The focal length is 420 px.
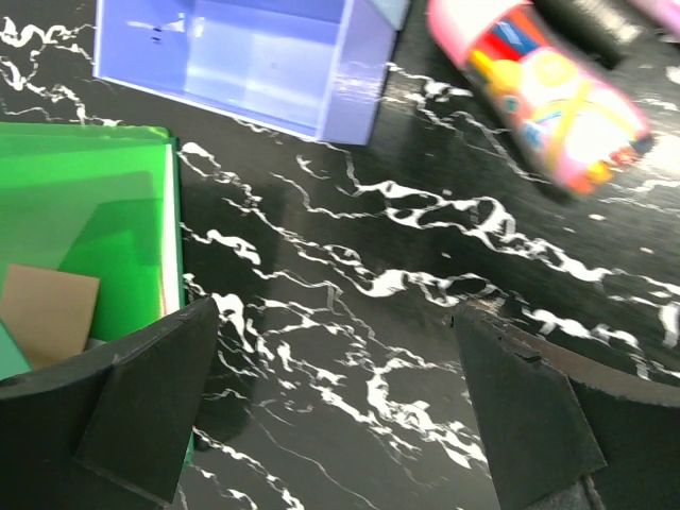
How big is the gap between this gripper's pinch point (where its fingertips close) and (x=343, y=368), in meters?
0.166

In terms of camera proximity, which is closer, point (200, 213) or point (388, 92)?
point (388, 92)

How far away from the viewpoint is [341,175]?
0.285m

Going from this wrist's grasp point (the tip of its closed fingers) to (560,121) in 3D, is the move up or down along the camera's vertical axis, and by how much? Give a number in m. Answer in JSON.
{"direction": "up", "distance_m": 0.083}

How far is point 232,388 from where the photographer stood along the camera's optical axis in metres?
0.350

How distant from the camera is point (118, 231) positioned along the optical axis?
0.371 m

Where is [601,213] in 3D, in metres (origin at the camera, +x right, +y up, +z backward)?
(0.143, 0.025, -0.226)

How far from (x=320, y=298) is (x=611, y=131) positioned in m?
0.201

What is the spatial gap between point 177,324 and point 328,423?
0.229 metres

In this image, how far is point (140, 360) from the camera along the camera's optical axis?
93 millimetres

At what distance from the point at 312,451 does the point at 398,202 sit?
0.205 meters

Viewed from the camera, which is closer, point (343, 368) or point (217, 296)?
point (343, 368)

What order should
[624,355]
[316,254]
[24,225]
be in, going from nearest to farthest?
[624,355]
[316,254]
[24,225]

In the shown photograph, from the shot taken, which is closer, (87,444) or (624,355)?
(87,444)

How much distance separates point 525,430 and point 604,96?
16.4 centimetres

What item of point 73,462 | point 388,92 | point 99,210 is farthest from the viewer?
point 99,210

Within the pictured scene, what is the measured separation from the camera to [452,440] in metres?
0.277

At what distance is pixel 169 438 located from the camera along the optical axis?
110 mm

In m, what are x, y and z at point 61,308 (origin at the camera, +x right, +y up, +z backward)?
(-0.268, -0.047, -0.391)

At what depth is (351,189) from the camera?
0.283 meters

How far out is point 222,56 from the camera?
12.04 inches

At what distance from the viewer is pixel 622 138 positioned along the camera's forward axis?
0.180 m

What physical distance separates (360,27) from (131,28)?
0.165 metres

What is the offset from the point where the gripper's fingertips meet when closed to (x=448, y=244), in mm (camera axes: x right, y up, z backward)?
(70, 28, -112)

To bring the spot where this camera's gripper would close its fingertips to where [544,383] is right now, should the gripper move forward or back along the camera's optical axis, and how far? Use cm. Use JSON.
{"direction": "back", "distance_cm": 6.3}

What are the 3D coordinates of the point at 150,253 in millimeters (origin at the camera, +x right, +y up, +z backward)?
(-166, 5, -359)

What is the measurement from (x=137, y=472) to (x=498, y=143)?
23.4cm
